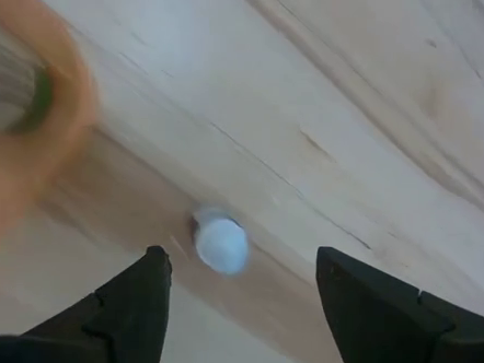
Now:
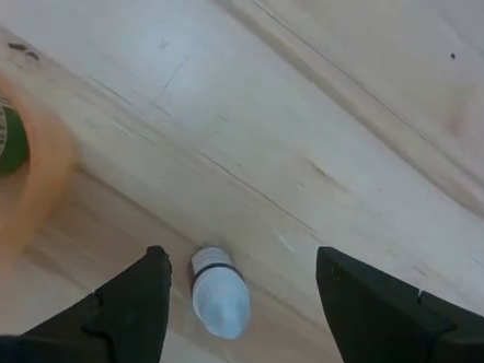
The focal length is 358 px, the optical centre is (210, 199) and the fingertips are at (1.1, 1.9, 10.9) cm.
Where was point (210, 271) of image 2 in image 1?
[212, 223]
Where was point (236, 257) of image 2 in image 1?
[234, 215]
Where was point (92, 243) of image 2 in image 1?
[103, 197]
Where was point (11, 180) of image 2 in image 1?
[33, 135]
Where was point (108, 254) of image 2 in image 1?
[118, 209]
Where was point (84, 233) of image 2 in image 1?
[97, 188]
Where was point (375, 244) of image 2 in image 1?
[356, 210]
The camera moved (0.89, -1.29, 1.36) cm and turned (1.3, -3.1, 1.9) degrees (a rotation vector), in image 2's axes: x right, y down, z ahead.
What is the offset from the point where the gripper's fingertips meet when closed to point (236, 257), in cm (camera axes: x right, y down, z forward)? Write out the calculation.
In image 1: (234, 215)
Lens distortion: small
Without the rotation = (234, 215) rotated by (-1.3, 3.1, -1.9) degrees = (254, 222)
Disparity in y = 222 − 257 = -35 px
Pixels from centre = 222 − 199 = 23 px
Depth = (focal length × move down − pixels from centre × move ahead) / disparity = (358 × (-1.29) − 23 × 1.36) / (-35) = (-461.82 − 31.28) / (-35) = -493.1 / (-35) = 14.1 cm
Right of the camera = (x − centre x) × depth / focal length = (236 − 210) × 14.1 / 358 = 1.0 cm
Down from the camera = (y − centre y) × depth / focal length = (257 − 199) × 14.1 / 358 = 2.3 cm
Offset = (right, down, depth) − fingertips = (1.0, 2.3, 14.1) − (1.1, 1.9, 10.9) = (-0.1, 0.4, 3.2) cm
If I closed now, would that point be between the fingertips? no
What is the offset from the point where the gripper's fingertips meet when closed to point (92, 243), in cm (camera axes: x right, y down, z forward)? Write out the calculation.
In image 1: (103, 197)
Lens distortion: small
Without the rotation = (103, 197) rotated by (-1.3, 3.1, -1.9) degrees = (124, 208)
Disparity in y = 208 − 243 = -35 px
Pixels from centre = 208 − 199 = 9 px
Depth = (focal length × move down − pixels from centre × move ahead) / disparity = (358 × (-1.29) − 9 × 1.36) / (-35) = (-461.82 − 12.24) / (-35) = -474.06 / (-35) = 13.5 cm
Right of the camera = (x − centre x) × depth / focal length = (92 − 210) × 13.5 / 358 = -4.4 cm
Down from the camera = (y − centre y) × depth / focal length = (243 − 199) × 13.5 / 358 = 1.7 cm
Offset = (right, down, depth) − fingertips = (-4.4, 1.7, 13.5) − (1.1, 1.9, 10.9) = (-5.5, -0.2, 2.6) cm
If I closed now, would that point be between the fingertips? no
